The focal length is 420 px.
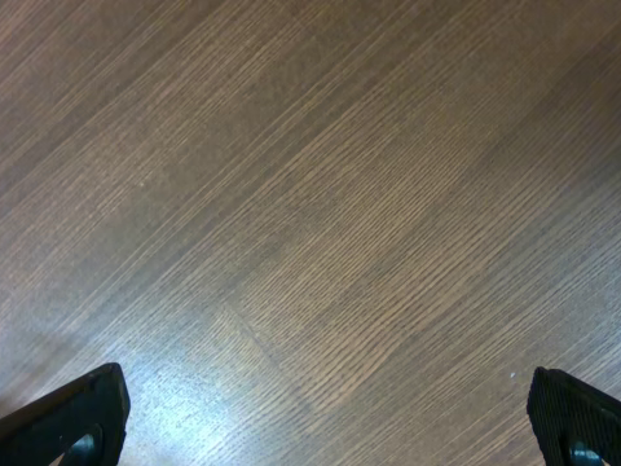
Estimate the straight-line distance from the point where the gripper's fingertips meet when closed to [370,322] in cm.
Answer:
18.5

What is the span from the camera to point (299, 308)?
0.284m

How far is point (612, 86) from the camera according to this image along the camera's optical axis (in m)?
0.251

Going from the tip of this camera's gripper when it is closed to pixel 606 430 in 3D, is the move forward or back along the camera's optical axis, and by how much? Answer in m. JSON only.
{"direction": "back", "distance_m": 0.027}

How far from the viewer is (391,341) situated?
0.272 metres

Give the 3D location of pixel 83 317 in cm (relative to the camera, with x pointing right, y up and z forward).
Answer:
(-16.4, -6.2, 31.5)

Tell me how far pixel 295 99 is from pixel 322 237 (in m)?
0.098

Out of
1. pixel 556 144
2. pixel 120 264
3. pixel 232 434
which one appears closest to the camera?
pixel 556 144

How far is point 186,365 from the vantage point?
0.298 meters

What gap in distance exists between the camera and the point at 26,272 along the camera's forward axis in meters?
0.326

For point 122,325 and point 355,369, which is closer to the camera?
point 355,369

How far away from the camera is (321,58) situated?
0.948ft

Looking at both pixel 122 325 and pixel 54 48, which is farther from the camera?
pixel 54 48

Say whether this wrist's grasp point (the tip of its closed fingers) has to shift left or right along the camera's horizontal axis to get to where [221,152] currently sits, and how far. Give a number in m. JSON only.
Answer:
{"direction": "left", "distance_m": 0.068}

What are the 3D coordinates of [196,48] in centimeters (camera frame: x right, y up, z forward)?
(-8.2, 13.3, 30.7)

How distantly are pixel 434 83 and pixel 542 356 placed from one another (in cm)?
18.9

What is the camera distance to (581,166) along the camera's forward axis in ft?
0.829

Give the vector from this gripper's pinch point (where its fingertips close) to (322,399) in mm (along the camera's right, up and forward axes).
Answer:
(2, -76, 184)

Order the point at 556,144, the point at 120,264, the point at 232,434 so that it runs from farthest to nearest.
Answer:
the point at 120,264 → the point at 232,434 → the point at 556,144

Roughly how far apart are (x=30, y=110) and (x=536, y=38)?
1.205 ft

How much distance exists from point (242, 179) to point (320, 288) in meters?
0.093

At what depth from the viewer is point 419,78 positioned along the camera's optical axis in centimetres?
27.5

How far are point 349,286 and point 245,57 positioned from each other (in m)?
0.177

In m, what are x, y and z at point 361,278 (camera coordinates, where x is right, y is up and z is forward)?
(0.034, -0.030, 0.277)

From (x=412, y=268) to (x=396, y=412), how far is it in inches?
3.69

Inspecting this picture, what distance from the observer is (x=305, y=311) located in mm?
283

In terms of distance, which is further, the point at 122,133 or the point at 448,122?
the point at 122,133
